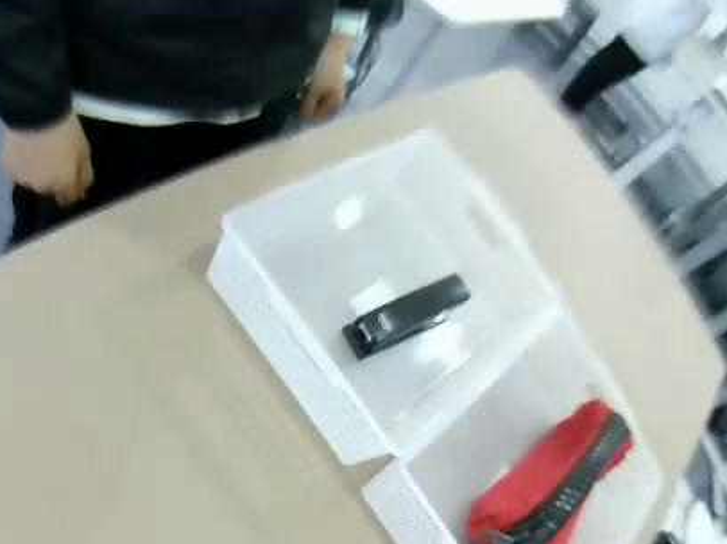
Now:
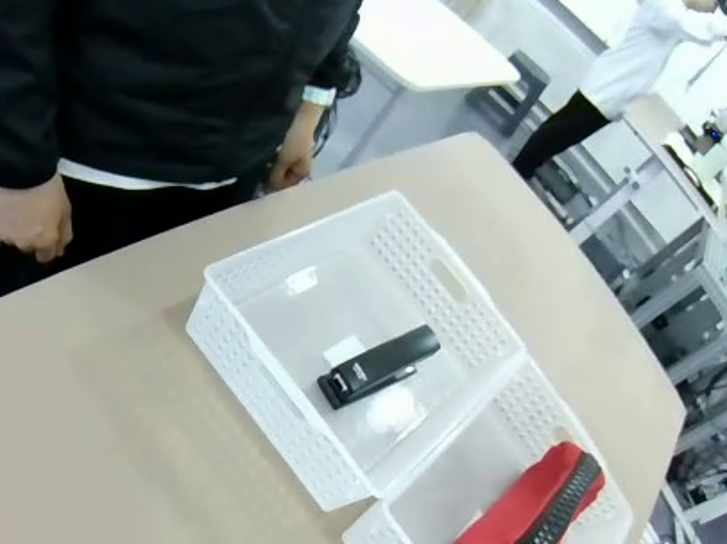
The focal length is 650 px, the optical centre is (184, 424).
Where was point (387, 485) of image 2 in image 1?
[406, 443]
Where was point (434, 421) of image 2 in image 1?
[460, 375]
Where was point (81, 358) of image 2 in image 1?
[99, 310]
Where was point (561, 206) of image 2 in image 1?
[609, 144]
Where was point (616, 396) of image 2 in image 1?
[655, 349]
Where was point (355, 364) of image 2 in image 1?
[380, 314]
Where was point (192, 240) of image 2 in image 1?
[216, 185]
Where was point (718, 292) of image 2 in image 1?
out of view
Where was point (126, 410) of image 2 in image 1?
[144, 362]
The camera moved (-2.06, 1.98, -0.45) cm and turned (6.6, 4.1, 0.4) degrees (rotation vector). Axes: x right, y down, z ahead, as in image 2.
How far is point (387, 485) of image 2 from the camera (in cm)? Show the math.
Same point in image 1: (406, 443)
Lens distortion: too large to triangulate
Depth by eye ≈ 45.9 cm
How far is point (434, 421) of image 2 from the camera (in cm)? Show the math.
Same point in image 1: (460, 375)
Lens distortion: too large to triangulate
Depth by eye ≈ 56.8 cm
